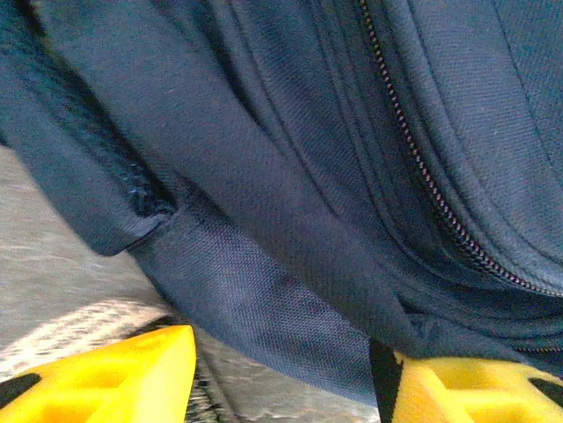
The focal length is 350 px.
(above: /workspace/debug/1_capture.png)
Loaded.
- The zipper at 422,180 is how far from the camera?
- The zipper at 422,180 sits about 3.4in away.
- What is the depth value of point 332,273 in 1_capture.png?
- Close to 3.2in.
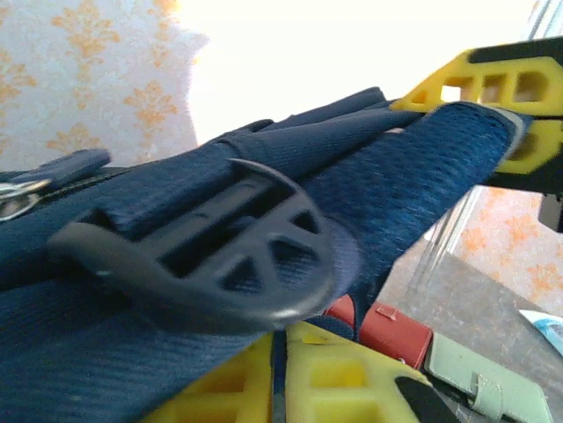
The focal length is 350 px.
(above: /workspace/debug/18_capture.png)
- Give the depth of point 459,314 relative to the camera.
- It's about 18.4in away.
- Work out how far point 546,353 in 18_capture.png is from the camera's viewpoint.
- Approximately 17.0in.
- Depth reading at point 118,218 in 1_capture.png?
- Roughly 3.7in from the viewpoint.
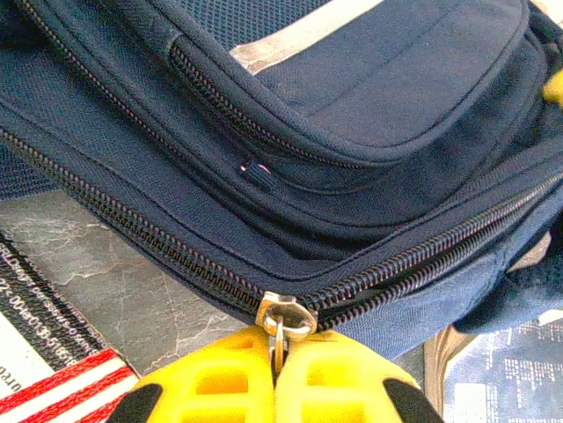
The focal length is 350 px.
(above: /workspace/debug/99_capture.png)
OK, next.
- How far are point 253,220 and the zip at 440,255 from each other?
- Somewhere around 2.4in.
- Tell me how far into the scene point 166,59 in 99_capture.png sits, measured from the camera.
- It's 4.3in away.
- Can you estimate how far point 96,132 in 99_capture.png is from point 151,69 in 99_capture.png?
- They're about 1.1in apart.
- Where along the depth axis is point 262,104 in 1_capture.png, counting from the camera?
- Close to 3.4in.
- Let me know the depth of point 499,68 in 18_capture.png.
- I'd say 4.9in.
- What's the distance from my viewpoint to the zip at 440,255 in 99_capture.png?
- Approximately 4.1in.
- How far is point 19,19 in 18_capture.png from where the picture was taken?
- Point 19,19 in 18_capture.png sits about 12.9in away.
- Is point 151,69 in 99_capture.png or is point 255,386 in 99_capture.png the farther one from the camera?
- It would be point 151,69 in 99_capture.png.
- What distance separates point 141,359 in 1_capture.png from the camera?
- The camera is 2.8in from point 141,359 in 1_capture.png.
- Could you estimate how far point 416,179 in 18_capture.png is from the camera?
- I'd estimate 2.9in.
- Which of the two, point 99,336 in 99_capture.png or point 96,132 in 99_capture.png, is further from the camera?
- Probably point 99,336 in 99_capture.png.
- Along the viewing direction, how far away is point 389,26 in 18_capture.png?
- Roughly 20.1in.
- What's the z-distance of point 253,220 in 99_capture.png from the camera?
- Approximately 4.8in.
